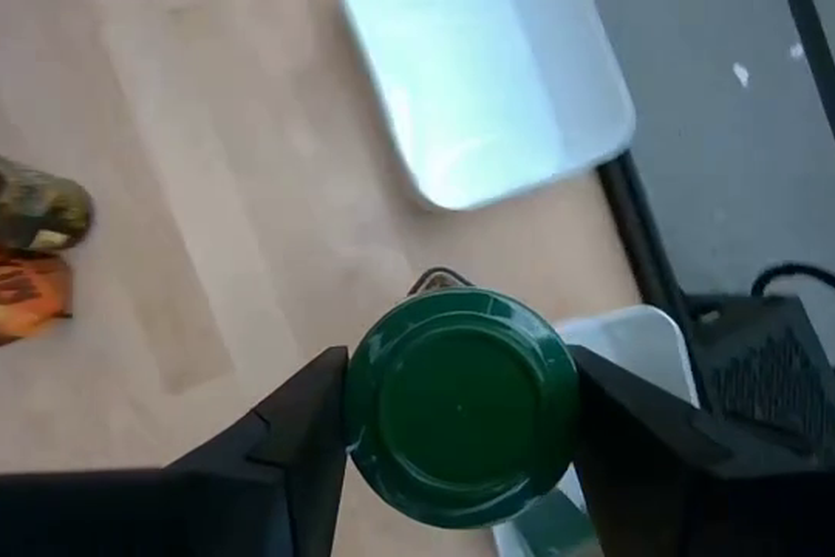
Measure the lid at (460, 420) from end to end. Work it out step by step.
Real size ≈ 4.3 cm
Endpoints: (460, 288), (460, 526)
Apparent size = 526 − 288 = 238 px
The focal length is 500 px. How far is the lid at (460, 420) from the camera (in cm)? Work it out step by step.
Depth = focal length × real size / apparent size = 500 × 4.3 / 238 = 9.0 cm
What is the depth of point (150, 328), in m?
0.342
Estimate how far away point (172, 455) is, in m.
0.343
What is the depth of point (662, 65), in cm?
126.6
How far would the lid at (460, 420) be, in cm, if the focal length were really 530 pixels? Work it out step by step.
Depth = focal length × real size / apparent size = 530 × 4.3 / 238 = 9.6 cm
